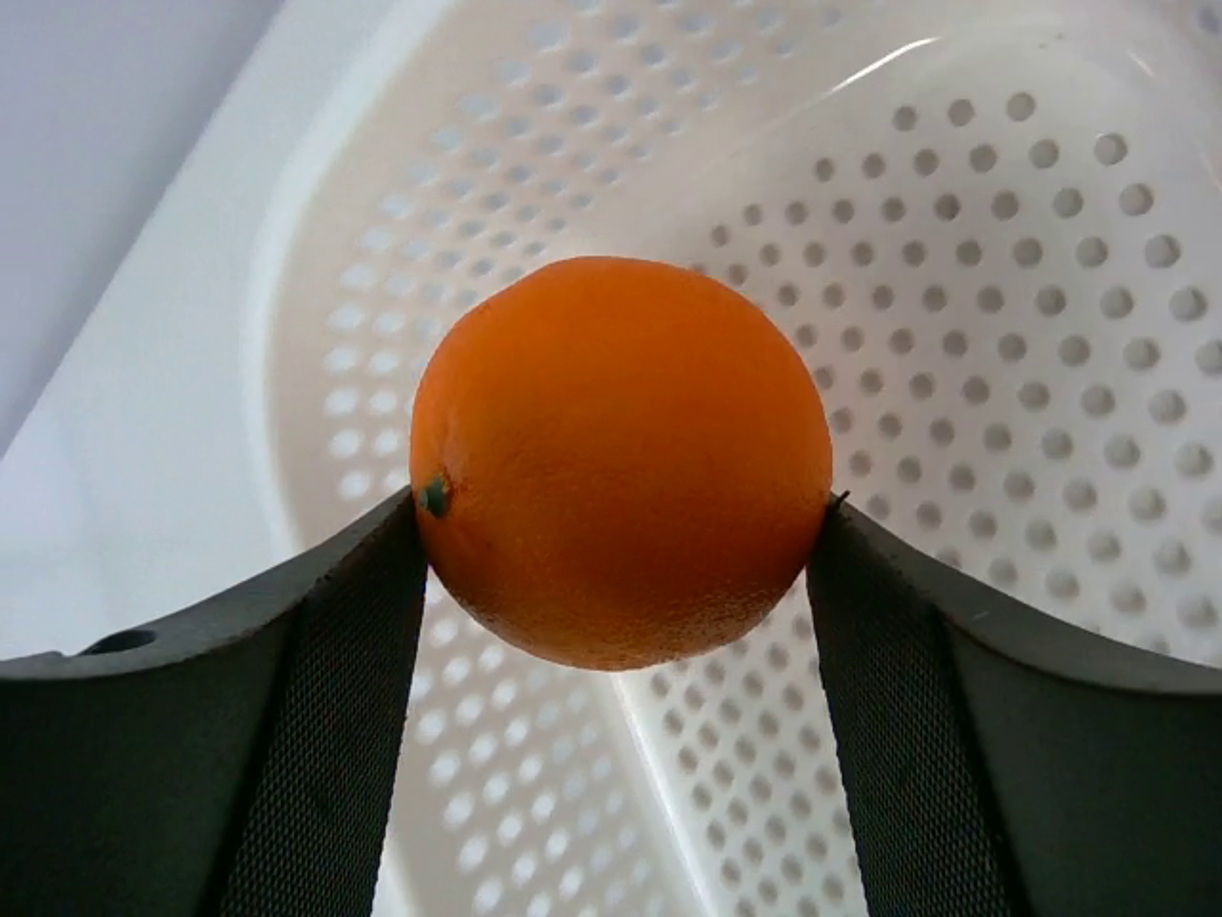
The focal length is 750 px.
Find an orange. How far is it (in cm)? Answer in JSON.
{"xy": [621, 459], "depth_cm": 11.8}
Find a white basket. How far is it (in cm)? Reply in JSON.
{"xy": [1070, 285], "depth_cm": 17.6}
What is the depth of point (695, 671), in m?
0.24
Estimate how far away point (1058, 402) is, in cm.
17.9
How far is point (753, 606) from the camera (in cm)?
12.8
